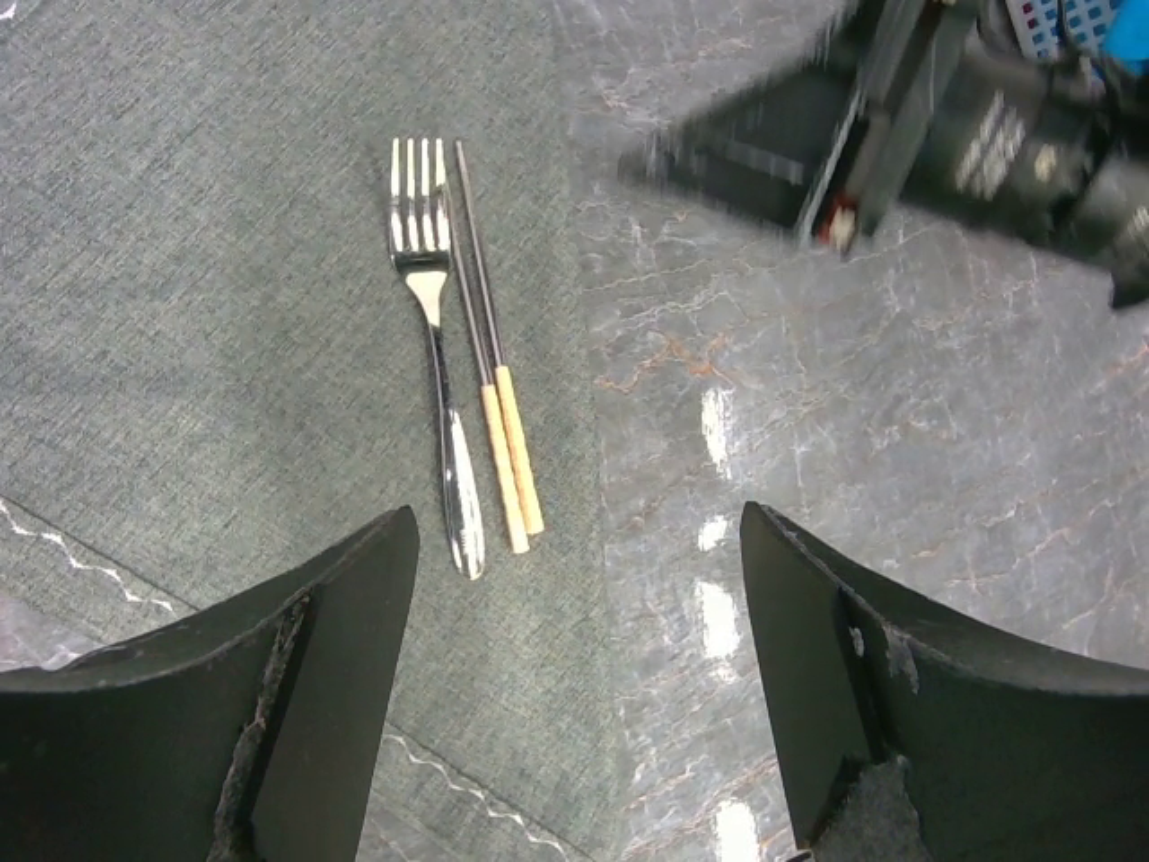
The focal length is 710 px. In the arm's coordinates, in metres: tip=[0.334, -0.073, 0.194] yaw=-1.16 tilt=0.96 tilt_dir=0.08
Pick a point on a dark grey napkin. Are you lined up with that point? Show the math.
Dark grey napkin: at (218, 385)
Where the gripper would land, going straight down: (412, 481)
Error right in the image ≈ -0.078 m
Error up in the image ≈ 0.042 m
Image right, in the arm's axes = (cos(yaw), sin(yaw)) = (cos(-1.16), sin(-1.16)) = (0.399, -0.917)
Image up, in the arm's axes = (-sin(yaw), cos(yaw)) = (0.917, 0.399)
Move = error right · image right + error up · image up = -0.078 · (0.399, -0.917) + 0.042 · (0.917, 0.399) = (0.007, 0.088) m
Goal = tip + move = (0.334, -0.073) + (0.007, 0.088) = (0.341, 0.015) m
Length of the move = √(0.007² + 0.088²) = 0.088 m
Lined up (within 0.02 m)? 0.088 ≥ 0.02, so no
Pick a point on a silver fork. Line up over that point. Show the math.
Silver fork: at (421, 225)
Where the gripper would land, going straight down: (412, 481)
Error right in the image ≈ 0.003 m
Error up in the image ≈ 0.114 m
Image right, in the arm's axes = (cos(yaw), sin(yaw)) = (cos(-1.16), sin(-1.16)) = (0.399, -0.917)
Image up, in the arm's axes = (-sin(yaw), cos(yaw)) = (0.917, 0.399)
Move = error right · image right + error up · image up = 0.003 · (0.399, -0.917) + 0.114 · (0.917, 0.399) = (0.106, 0.043) m
Goal = tip + move = (0.334, -0.073) + (0.106, 0.043) = (0.440, -0.030) m
Length of the move = √(0.106² + 0.043²) = 0.114 m
Lined up before the move (within 0.02 m)? 0.114 ≥ 0.02, so no
